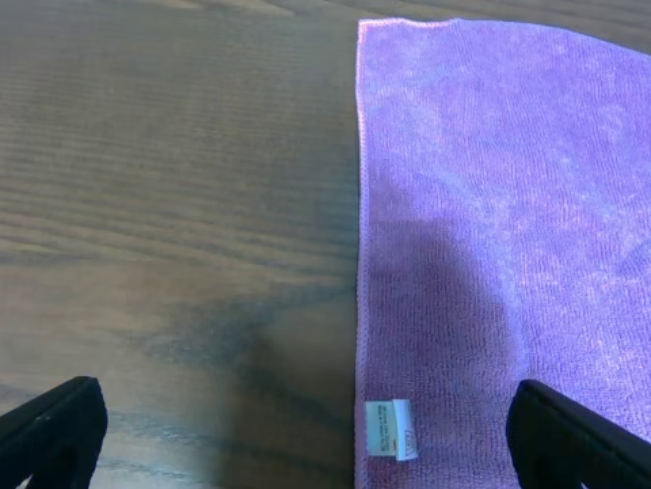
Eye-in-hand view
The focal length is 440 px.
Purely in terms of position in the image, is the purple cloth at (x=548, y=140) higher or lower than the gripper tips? higher
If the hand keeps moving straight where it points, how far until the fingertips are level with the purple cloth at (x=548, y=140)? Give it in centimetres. 17.8 centimetres
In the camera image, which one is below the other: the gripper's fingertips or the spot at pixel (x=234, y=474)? the spot at pixel (x=234, y=474)
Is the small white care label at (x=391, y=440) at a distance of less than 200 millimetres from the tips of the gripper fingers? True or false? true
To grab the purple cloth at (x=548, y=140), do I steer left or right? right
